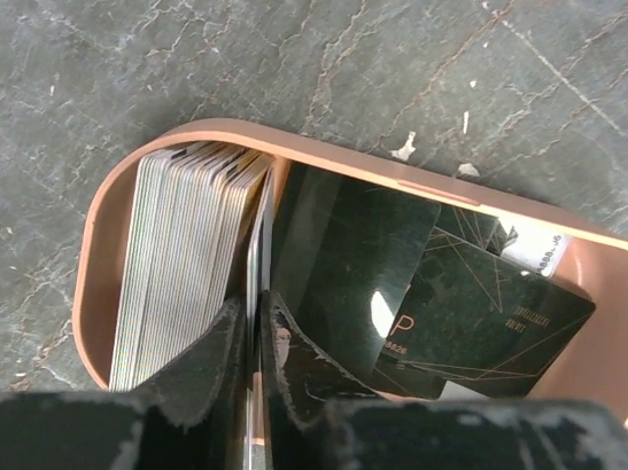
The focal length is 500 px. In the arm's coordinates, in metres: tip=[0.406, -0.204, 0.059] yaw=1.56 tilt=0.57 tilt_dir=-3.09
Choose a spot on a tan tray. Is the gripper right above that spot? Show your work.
Tan tray: at (611, 366)
Going straight down, the gripper lands at: (258, 250)
Error right in the picture: about 0.126 m
Error up in the picture: about -0.034 m
Picture right, in the arm's axes = (cos(yaw), sin(yaw)) = (cos(1.56), sin(1.56)) = (0.011, 1.000)
Picture up, in the arm's axes = (-sin(yaw), cos(yaw)) = (-1.000, 0.011)
Move = error right * picture right + error up * picture up = 0.126 * (0.011, 1.000) + (-0.034) * (-1.000, 0.011) = (0.035, 0.126) m
Goal = tip + move = (0.406, -0.204) + (0.035, 0.126) = (0.441, -0.078) m
Length of the move = sqrt(0.035^2 + 0.126^2) = 0.131 m
Lined up (within 0.02 m)? 0.131 >= 0.02, so no
